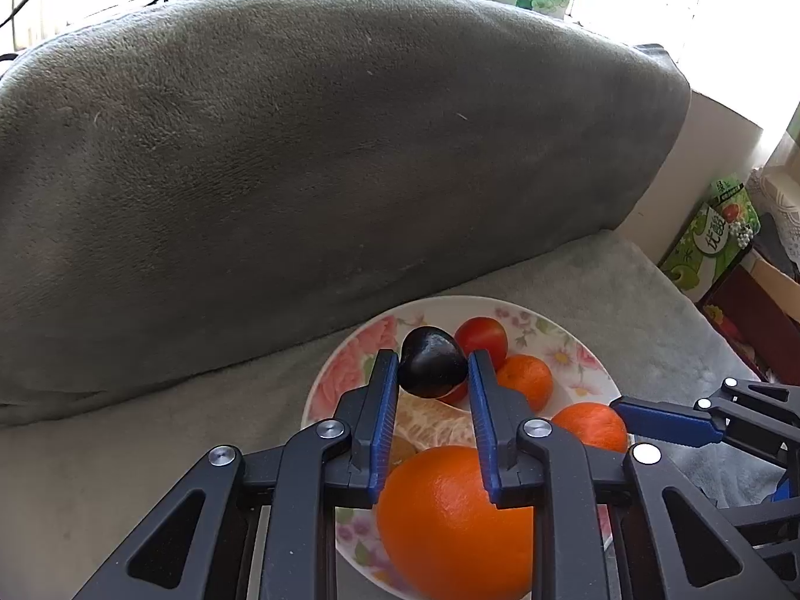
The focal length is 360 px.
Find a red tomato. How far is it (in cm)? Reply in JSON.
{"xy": [481, 331], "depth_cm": 19.3}
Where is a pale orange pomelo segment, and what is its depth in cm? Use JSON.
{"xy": [428, 424], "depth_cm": 16.9}
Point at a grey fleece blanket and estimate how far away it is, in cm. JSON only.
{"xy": [203, 183], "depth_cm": 10.9}
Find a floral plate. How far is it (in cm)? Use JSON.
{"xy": [582, 379], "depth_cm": 20.0}
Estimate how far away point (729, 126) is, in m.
0.389
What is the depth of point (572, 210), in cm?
28.6
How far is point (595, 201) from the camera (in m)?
0.294
